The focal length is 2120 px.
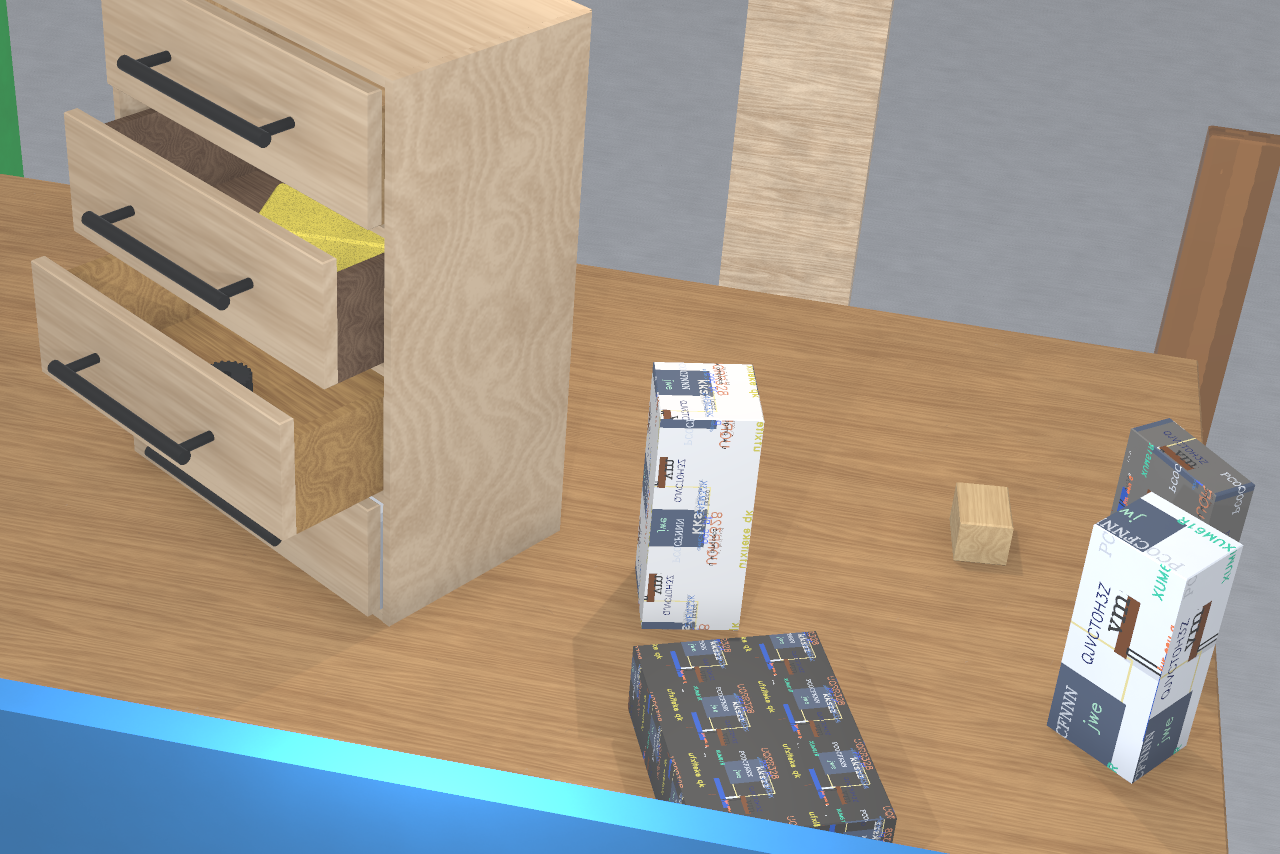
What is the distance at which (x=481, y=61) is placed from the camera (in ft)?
4.547

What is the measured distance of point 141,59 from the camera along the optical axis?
1460 mm

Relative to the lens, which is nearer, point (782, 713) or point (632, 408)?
point (782, 713)

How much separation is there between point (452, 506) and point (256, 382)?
18.7 centimetres

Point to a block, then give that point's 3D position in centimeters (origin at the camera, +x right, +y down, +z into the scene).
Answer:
(981, 523), at (27.0, 7.6, 167.3)

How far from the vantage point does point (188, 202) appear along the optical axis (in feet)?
4.778

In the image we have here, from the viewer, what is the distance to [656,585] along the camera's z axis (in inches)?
61.90

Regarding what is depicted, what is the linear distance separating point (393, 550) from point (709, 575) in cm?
23.3

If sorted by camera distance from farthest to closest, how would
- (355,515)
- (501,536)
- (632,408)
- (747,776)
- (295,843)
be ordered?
(632,408) → (501,536) → (355,515) → (747,776) → (295,843)

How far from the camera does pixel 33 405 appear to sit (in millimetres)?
1785

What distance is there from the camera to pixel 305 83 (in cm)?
137.8

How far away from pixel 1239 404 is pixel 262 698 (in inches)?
101.00

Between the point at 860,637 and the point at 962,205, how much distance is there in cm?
275.3

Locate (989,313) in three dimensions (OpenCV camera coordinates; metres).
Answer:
(0.642, -0.209, 3.896)

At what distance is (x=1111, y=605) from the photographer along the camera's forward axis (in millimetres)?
1448

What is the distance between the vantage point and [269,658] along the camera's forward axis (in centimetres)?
153.7

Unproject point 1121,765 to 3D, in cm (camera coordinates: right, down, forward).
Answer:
(33.9, 23.8, 149.2)

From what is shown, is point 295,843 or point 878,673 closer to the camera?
point 295,843
